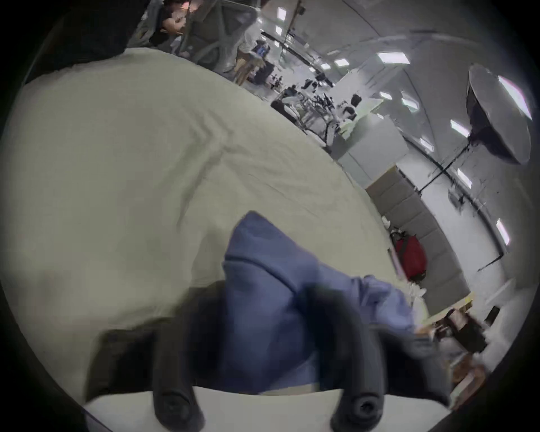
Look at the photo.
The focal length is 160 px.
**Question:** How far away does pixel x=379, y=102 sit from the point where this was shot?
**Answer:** roughly 241.0 centimetres

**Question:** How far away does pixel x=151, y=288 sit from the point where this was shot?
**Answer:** roughly 7.7 centimetres

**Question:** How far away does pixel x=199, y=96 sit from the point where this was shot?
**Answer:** roughly 28.1 centimetres

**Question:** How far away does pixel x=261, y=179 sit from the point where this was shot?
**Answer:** roughly 23.1 centimetres

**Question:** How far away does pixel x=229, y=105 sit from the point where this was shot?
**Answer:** roughly 35.8 centimetres

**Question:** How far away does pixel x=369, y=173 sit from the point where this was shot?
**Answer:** roughly 299.1 centimetres

